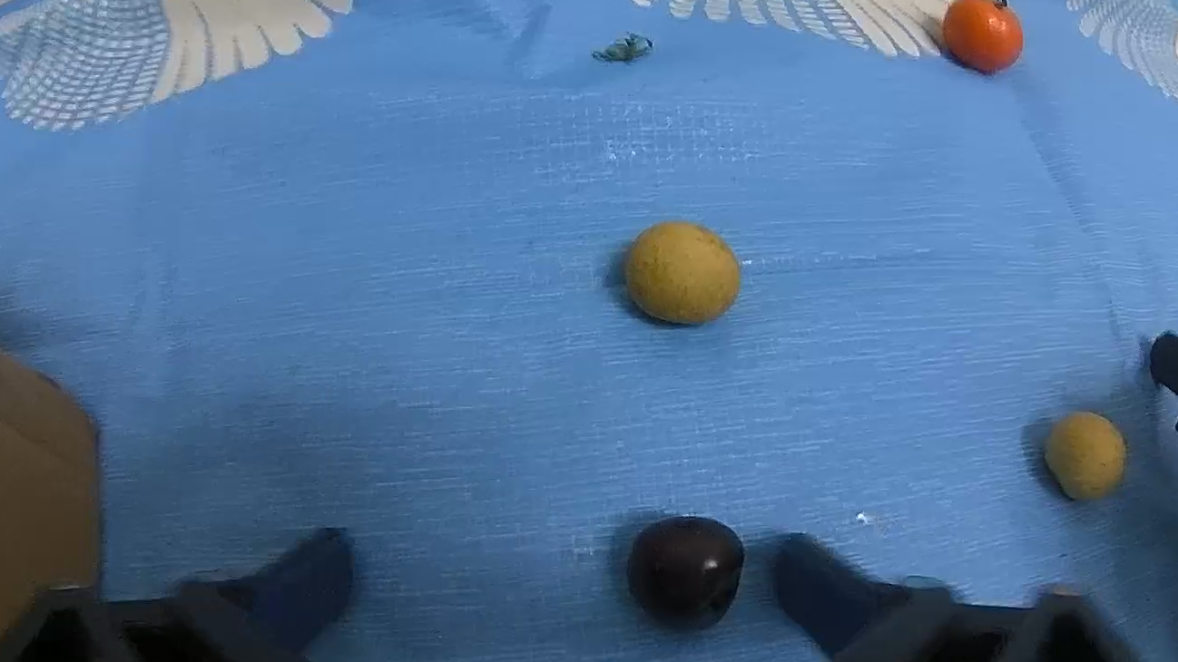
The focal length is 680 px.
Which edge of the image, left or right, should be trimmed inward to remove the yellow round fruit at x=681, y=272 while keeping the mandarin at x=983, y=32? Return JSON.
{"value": "left"}
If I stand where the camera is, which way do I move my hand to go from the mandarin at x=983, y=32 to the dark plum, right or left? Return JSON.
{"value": "left"}
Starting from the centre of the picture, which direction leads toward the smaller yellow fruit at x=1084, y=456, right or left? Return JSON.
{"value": "right"}
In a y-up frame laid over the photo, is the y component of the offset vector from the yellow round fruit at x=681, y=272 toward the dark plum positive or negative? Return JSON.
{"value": "negative"}
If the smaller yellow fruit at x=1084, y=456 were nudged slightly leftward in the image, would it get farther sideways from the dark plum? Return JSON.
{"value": "no"}
